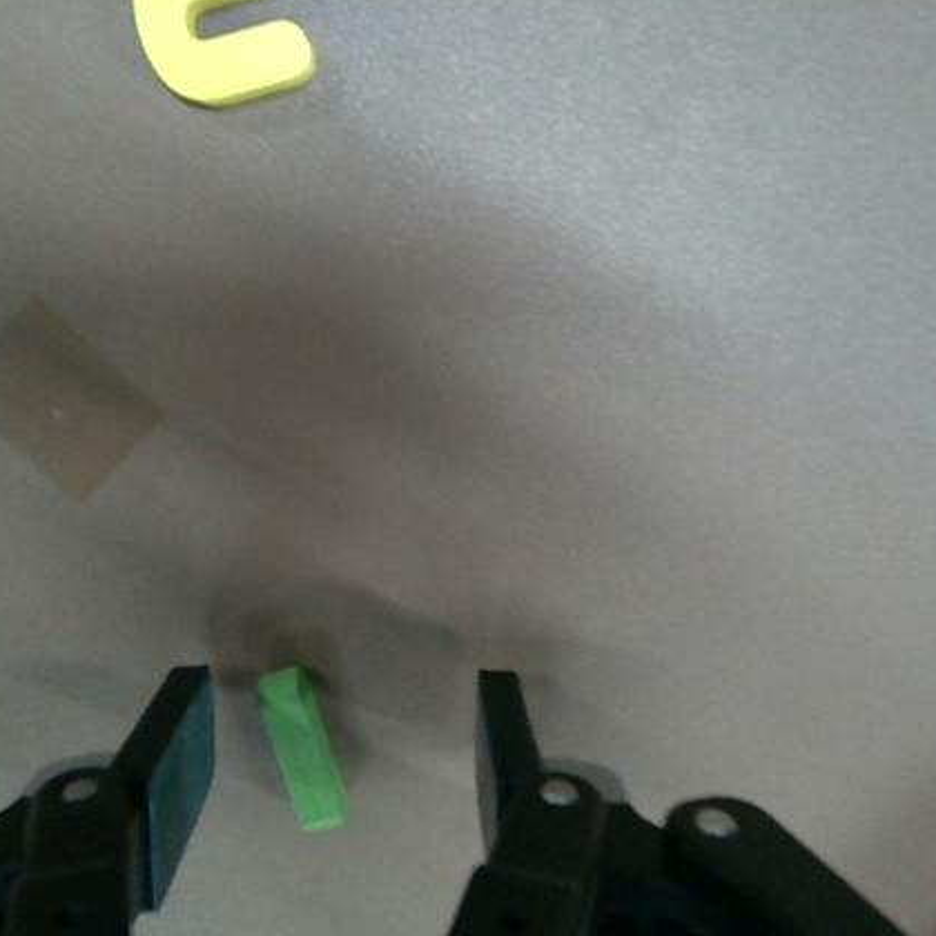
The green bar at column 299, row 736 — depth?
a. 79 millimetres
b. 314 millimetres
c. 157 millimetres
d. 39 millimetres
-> c.
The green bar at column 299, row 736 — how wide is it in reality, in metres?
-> 0.010 metres.
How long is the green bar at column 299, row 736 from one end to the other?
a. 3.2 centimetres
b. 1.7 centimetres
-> a.
